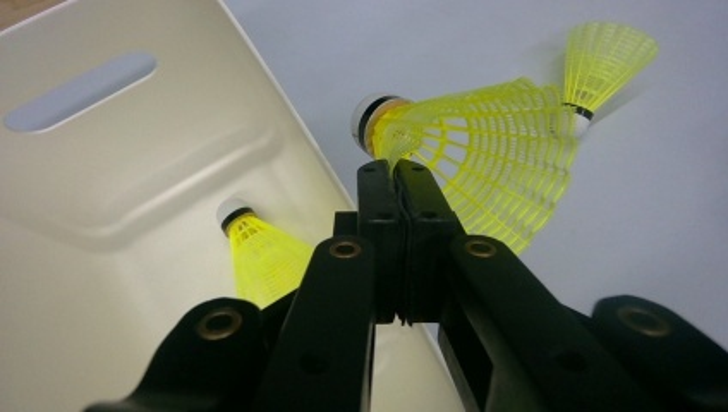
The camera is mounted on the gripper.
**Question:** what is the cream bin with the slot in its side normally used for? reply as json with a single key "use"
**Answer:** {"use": "storing or carrying things"}

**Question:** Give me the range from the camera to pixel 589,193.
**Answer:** 30.6 centimeters

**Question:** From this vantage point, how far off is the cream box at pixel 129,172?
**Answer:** 29.1 centimeters

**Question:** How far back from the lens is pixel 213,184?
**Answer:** 29.7 centimeters

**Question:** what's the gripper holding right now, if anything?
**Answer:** a yellow shuttlecock

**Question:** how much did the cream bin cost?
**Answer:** can't tell from the photo

